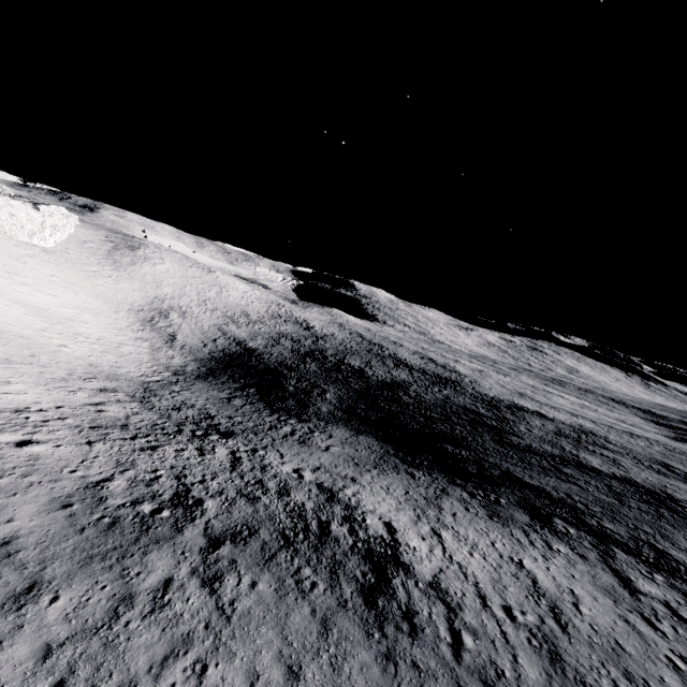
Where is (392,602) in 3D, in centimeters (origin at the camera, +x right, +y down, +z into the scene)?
(179, 952, 1262)

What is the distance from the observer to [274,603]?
11.2 meters

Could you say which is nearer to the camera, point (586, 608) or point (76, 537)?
point (76, 537)

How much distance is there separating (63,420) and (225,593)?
1916 cm

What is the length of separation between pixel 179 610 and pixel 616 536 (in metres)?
27.2

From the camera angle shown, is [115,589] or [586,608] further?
[586,608]

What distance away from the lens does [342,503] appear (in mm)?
20438

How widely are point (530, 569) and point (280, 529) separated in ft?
41.5

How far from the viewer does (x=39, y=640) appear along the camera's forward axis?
8.13 metres

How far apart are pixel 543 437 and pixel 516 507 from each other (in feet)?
89.0

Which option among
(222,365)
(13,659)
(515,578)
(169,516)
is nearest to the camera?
(13,659)

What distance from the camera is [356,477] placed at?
25875mm

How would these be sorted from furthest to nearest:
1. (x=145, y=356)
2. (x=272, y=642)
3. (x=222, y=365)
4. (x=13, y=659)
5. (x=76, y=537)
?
(x=222, y=365) > (x=145, y=356) > (x=76, y=537) > (x=272, y=642) > (x=13, y=659)

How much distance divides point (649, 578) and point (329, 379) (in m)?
48.8

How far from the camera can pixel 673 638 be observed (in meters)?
14.1

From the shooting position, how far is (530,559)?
1817 centimetres

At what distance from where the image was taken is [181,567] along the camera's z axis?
11.8 meters

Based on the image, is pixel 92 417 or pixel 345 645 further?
pixel 92 417

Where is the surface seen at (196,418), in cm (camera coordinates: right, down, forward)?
(-1440, 733, 3375)

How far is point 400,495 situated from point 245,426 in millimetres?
17563

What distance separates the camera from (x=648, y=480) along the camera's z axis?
37344 millimetres

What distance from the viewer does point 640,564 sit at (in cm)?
1997

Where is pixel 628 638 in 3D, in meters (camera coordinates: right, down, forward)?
(11.23, 11.61, 13.54)
